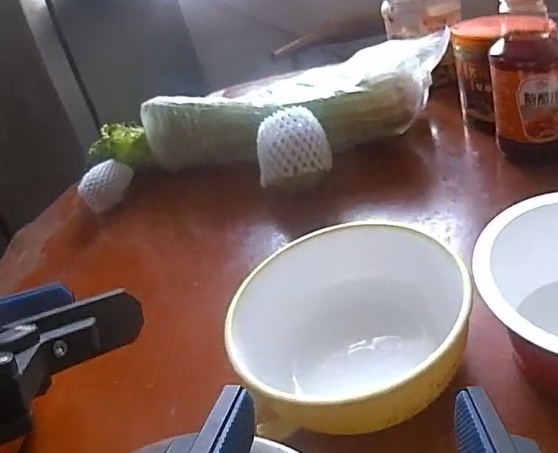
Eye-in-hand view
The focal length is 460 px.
Is pixel (60, 434) more remote from the camera than pixel (550, 295)?

Yep

Where along the depth axis is pixel (544, 440), counting from the camera, in cm? A rough figure will do.

Depth: 15 cm.

what is distance of pixel (267, 185) to the camera
Report lengths in cm. A rough figure will do.

That's 37 cm.

How far away from the viewer does pixel (212, 210) sit, in cm? A rough figure will do.

Around 41 cm.

Hey, which is nearer the camera, pixel (267, 388) or pixel (21, 204)?

It's pixel (267, 388).

